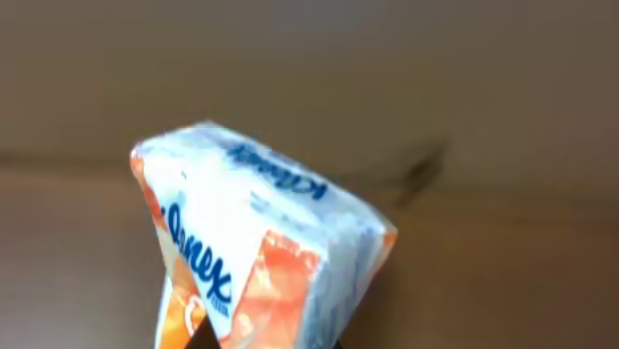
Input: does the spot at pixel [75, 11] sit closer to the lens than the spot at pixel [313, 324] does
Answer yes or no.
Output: No
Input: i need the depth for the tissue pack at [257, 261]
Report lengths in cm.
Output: 7.0cm
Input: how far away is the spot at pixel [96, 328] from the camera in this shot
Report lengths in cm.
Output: 27.9cm
